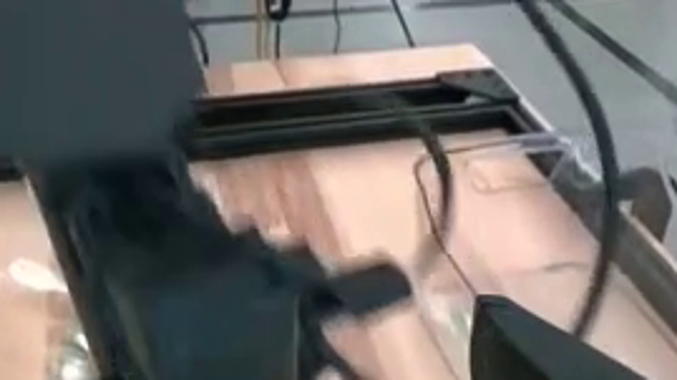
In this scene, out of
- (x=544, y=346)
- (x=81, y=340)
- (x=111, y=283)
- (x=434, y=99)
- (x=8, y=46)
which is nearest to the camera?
(x=544, y=346)

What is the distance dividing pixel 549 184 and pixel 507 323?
23.93 inches

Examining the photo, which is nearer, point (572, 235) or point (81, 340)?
point (81, 340)

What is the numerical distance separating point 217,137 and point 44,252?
0.606ft

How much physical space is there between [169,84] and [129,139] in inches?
0.74

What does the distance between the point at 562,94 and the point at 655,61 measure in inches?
19.16

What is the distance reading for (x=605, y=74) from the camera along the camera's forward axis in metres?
2.901

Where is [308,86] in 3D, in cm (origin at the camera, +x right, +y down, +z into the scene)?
(-3.0, -10.1, 80.4)

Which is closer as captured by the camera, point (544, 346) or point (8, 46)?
point (544, 346)

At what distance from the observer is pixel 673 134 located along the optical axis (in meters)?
2.568

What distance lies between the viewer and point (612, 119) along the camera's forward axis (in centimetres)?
262.8

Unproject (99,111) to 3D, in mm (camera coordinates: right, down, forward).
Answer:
(-64, -21, 216)

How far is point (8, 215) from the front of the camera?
0.617 metres

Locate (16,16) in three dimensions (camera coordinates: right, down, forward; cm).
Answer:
(-8.5, -4.6, 21.3)

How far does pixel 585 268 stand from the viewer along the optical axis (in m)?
0.596

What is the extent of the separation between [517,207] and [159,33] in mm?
477

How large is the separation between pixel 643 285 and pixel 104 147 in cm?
46.2

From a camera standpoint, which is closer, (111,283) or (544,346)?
(544,346)

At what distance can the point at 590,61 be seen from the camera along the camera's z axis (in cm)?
296.8

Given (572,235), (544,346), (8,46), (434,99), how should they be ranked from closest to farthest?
(544,346) < (8,46) < (572,235) < (434,99)

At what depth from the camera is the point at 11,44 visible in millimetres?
212

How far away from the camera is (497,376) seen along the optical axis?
0.093m

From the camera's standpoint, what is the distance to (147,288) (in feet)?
0.810
